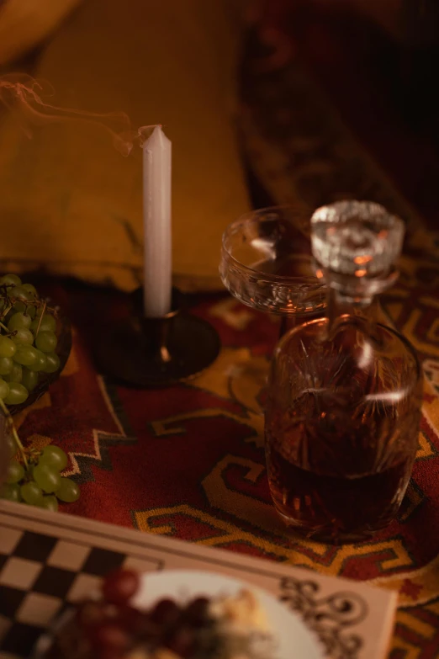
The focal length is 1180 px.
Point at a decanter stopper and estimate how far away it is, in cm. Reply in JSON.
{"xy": [356, 239], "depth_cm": 71.6}
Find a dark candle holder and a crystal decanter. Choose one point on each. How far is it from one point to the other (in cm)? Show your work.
Dark candle holder: at (158, 346), depth ≈ 98.2 cm
Crystal decanter: at (346, 388), depth ≈ 84.3 cm
Offset in the image plane ≈ 14.4 cm
Depth offset = 98.2 − 84.3 = 13.9 cm
Distance = √(offset in the image plane² + depth offset²) = √(14.4² + 13.9²) = 20.0 cm
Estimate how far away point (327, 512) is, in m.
0.799
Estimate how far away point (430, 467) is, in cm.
88.2
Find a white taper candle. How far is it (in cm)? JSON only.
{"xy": [157, 224], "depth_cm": 93.7}
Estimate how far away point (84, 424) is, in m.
0.917
